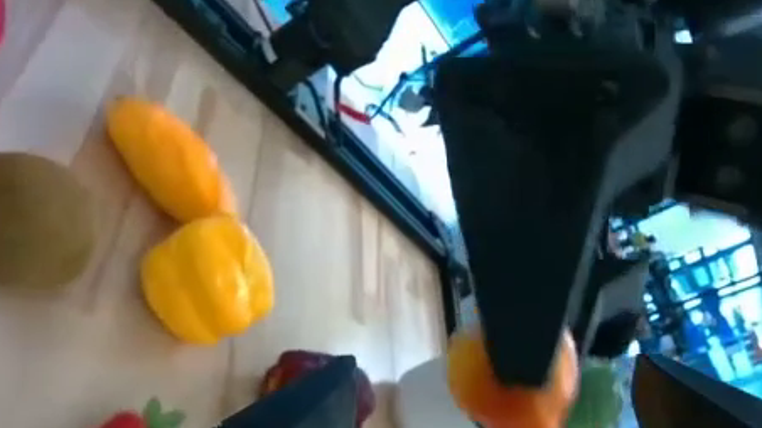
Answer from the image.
Q: Pushing the small round orange-yellow fruit at pixel (521, 413) over toward the green fruit at pixel (19, 216): right or left, camera view?
A: Left
Q: Pushing the green fruit at pixel (19, 216) away from the small round orange-yellow fruit at pixel (521, 413): left or right, camera view?
A: Left
